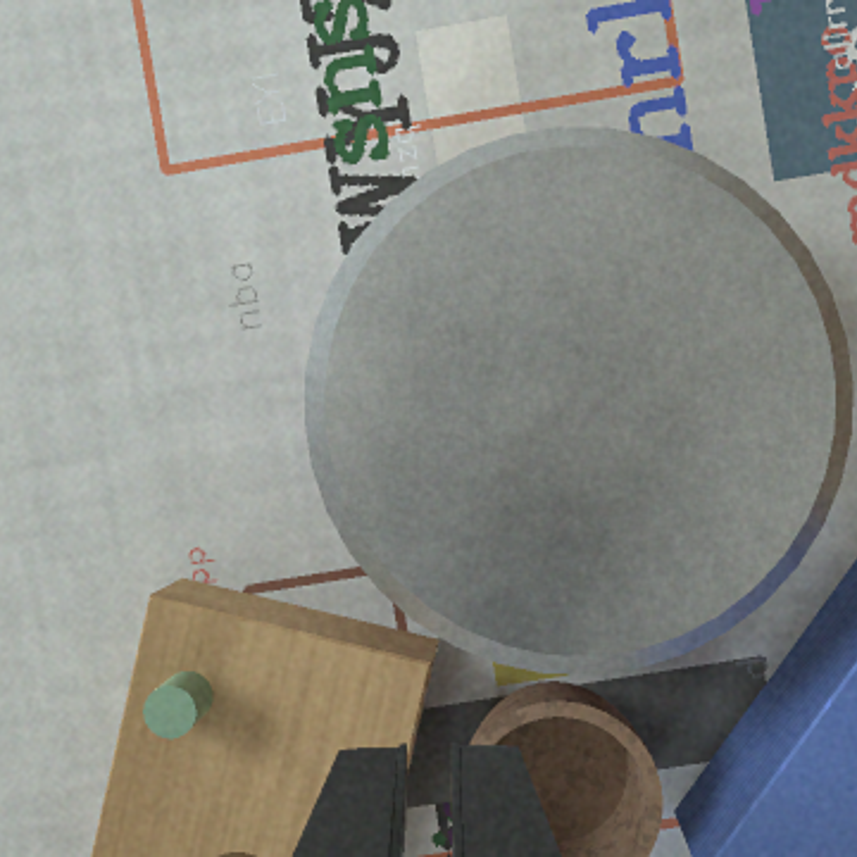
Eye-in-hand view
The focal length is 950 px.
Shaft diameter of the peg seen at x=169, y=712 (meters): 0.01
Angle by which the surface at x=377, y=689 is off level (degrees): 0
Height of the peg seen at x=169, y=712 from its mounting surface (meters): 0.01
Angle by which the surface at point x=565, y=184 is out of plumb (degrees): 90
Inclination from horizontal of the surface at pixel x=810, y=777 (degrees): 0
